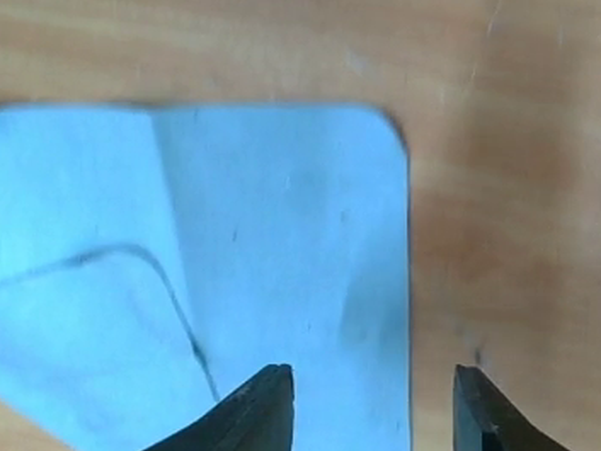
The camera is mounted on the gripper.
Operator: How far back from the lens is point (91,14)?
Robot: 16.9 centimeters
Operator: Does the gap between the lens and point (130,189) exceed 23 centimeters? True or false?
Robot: False
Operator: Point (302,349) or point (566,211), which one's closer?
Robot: Point (566,211)
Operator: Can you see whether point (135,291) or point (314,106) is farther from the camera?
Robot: Point (135,291)
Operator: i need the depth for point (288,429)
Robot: 14.0 centimeters
